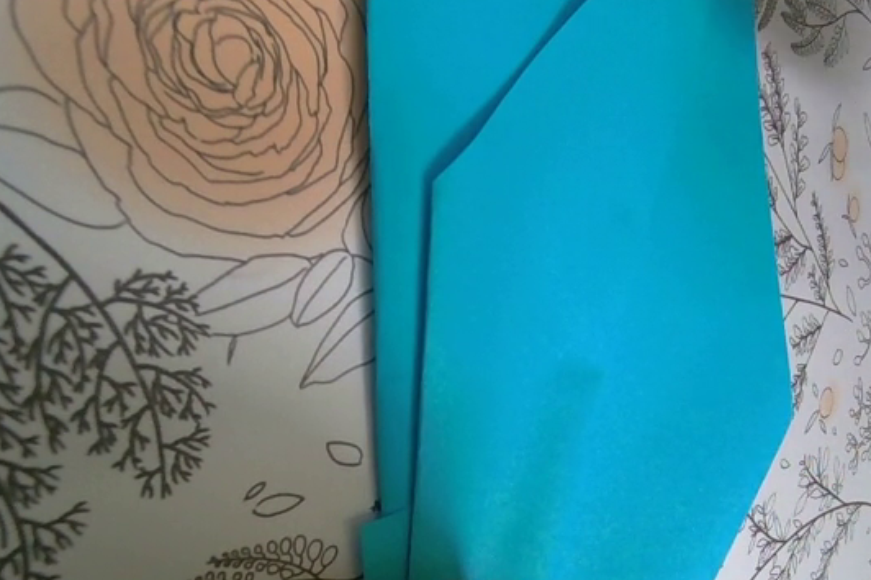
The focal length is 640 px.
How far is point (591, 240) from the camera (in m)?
0.101
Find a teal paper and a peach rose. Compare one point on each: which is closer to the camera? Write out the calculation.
Teal paper: pixel (604, 410), depth: about 10.7 cm
Peach rose: pixel (215, 102), depth: about 6.7 cm
Comparison: 6.7 < 10.7
Closer to the camera: peach rose
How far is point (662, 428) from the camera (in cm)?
11.8
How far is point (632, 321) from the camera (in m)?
0.110
